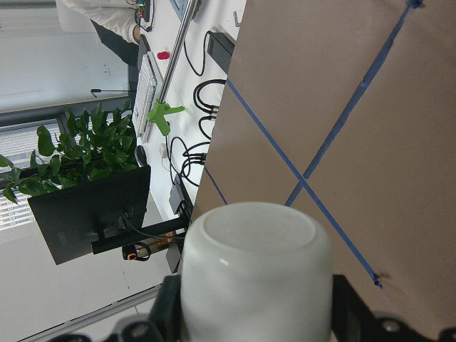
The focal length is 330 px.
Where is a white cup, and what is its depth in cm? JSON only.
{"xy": [257, 267], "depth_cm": 10.8}
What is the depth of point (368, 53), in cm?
33.7
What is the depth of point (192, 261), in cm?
12.0
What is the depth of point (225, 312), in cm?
11.0
